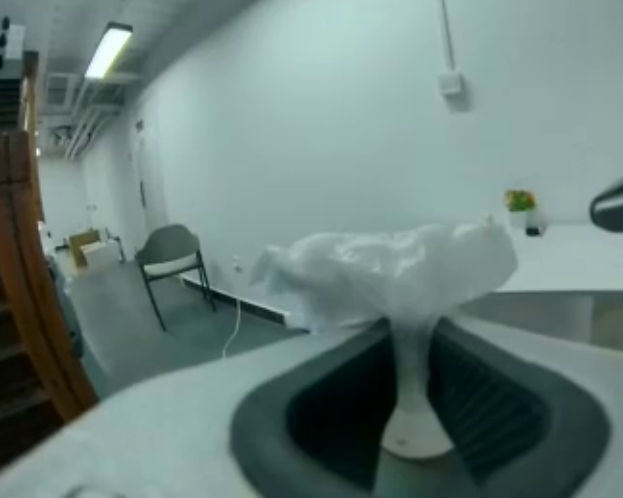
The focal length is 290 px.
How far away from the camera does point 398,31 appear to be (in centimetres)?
94.7

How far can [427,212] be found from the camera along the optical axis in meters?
1.129

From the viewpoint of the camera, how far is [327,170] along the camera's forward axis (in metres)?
1.412

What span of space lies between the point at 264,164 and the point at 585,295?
1655 millimetres

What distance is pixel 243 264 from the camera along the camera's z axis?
216.4 cm

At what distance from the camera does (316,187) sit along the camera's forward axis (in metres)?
1.496

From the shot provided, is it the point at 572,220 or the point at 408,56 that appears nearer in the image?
the point at 572,220

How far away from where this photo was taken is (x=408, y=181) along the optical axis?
45.03 inches

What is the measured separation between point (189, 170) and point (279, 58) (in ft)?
4.326

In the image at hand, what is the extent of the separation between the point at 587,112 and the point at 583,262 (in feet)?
1.832

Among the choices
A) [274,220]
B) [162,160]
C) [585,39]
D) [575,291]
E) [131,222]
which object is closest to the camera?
[575,291]

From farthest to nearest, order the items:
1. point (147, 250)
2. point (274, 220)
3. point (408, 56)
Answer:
point (147, 250) → point (274, 220) → point (408, 56)

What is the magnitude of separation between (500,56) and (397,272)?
3.683ft

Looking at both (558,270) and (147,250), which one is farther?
(147,250)

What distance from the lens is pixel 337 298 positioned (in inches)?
4.38

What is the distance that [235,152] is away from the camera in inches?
74.22

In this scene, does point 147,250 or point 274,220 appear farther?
point 147,250

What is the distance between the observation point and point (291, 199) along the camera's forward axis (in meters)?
1.645

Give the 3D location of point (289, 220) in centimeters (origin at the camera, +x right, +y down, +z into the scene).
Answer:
(-12.9, -16.3, 170.4)

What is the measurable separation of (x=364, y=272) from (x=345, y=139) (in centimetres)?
130.0

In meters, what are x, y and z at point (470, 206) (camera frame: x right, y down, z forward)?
(0.609, -0.147, 1.002)

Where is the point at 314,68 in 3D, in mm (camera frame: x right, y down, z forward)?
(-27, -893, 1287)

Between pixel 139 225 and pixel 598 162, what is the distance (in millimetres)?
4354
